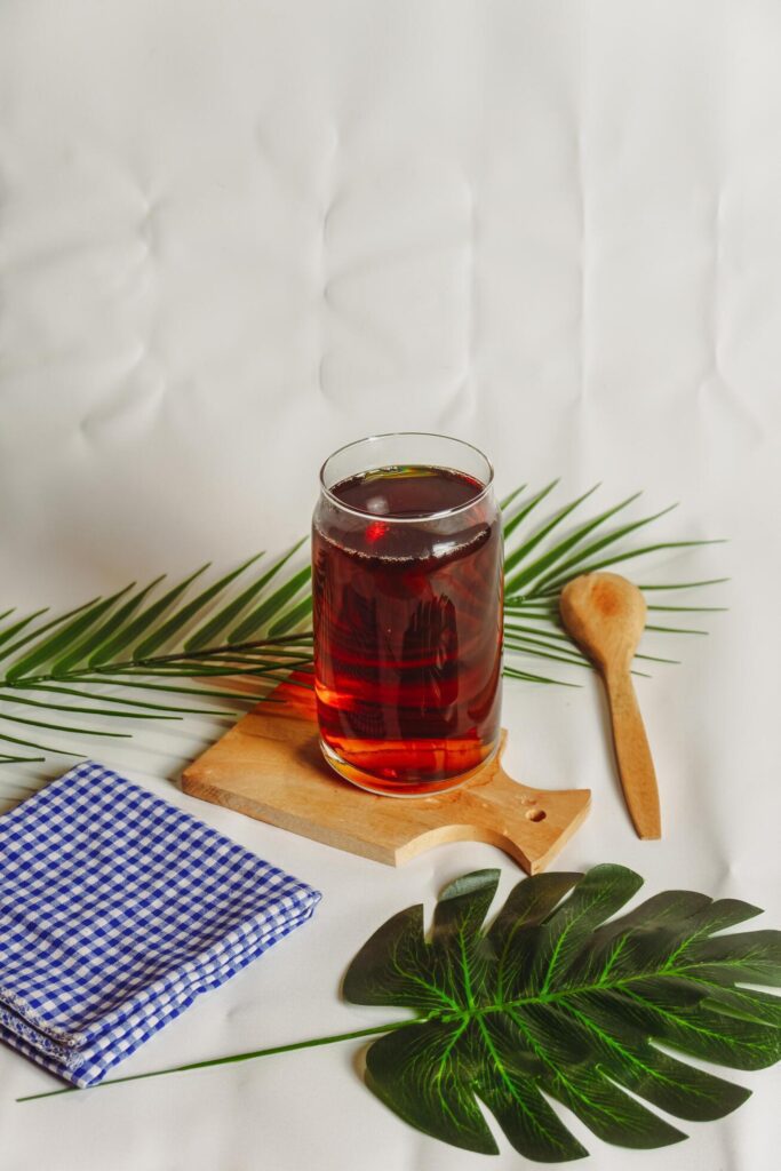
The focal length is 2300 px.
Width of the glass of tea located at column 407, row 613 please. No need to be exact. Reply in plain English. 7 cm, roughly.
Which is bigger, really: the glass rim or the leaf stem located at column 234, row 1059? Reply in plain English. That's the leaf stem.
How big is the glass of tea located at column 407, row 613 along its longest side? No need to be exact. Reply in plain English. It's 13 cm long.
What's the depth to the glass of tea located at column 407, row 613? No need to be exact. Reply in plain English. That's 83 cm.
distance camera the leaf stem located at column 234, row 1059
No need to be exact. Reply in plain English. Around 77 cm.
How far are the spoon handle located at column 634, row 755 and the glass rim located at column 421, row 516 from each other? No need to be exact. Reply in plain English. I get 15 cm.
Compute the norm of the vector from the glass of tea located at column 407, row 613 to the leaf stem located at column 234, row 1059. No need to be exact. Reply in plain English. Roughly 17 cm in a straight line.
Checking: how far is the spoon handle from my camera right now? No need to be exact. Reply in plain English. 91 cm.
